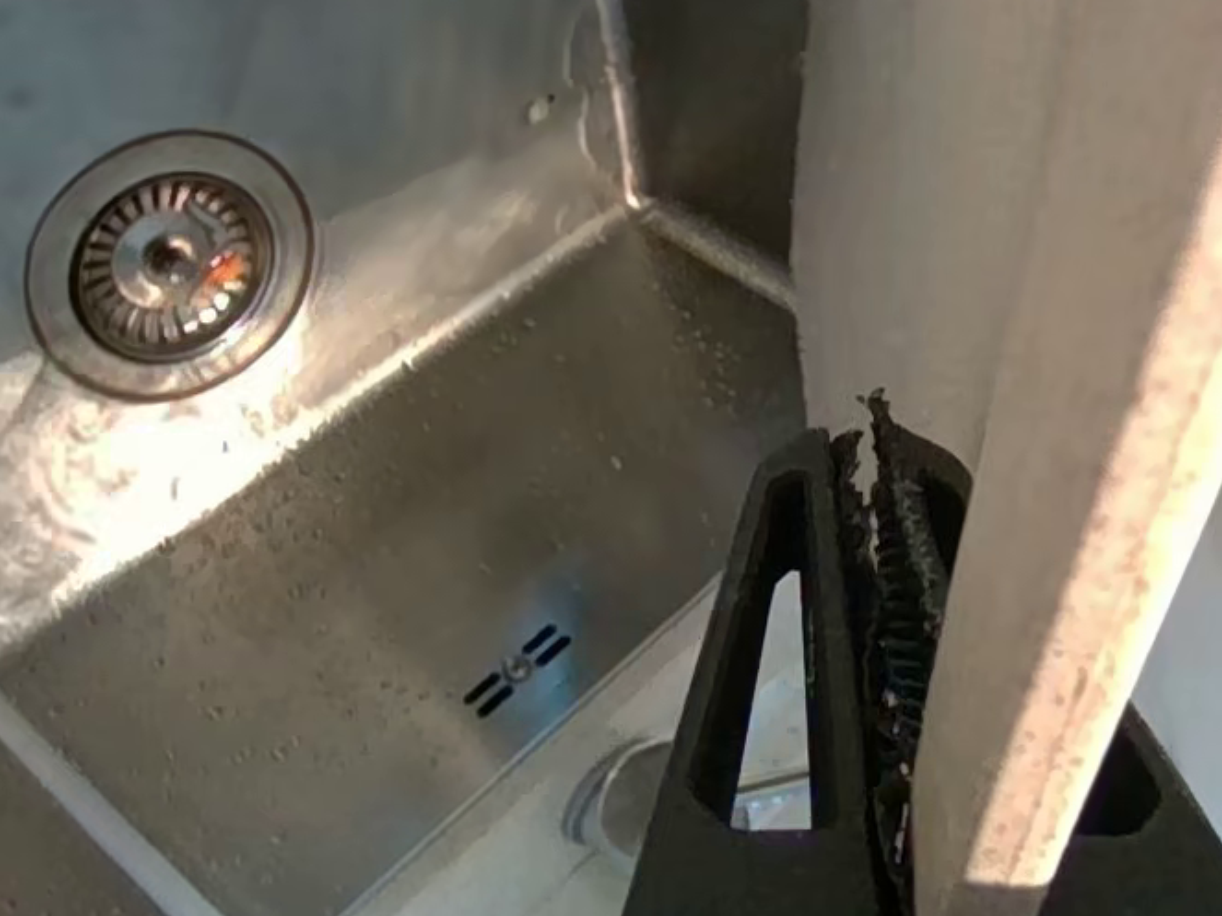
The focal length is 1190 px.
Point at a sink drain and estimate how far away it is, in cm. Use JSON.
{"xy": [164, 273], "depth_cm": 47.4}
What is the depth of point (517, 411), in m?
0.573
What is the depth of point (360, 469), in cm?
55.2
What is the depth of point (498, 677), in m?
0.496
